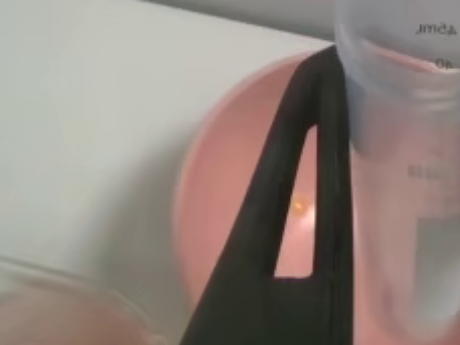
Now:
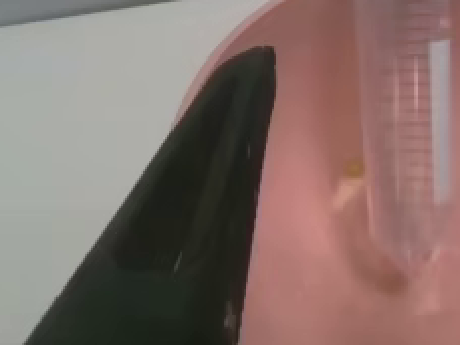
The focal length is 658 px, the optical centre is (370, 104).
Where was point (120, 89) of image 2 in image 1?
[105, 59]
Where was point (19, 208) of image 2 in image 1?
out of view
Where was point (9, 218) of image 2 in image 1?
out of view
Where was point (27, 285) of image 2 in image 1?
out of view
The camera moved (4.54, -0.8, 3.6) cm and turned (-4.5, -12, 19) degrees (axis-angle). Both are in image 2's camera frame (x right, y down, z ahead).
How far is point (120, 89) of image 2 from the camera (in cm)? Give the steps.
Same point in image 1: (105, 59)
Lens distortion: small
Corrected for the turn = (105, 59) rotated by (4.5, 12, -19) degrees = (243, 74)
Disparity in x = 243 - 120 = 123 px
Pixels from centre = 243 - 370 = -127 px
Depth = (focal length * move right - pixels from centre * move ahead) / disparity = (658 * 4.54 - (-127) * 3.6) / 123 = (2987.32 - (-457.2)) / 123 = 3444.52 / 123 = 28.0 cm
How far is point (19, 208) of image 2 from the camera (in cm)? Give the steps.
Same point in image 1: out of view, so can't triangulate
Estimated depth ≈ 25.4 cm
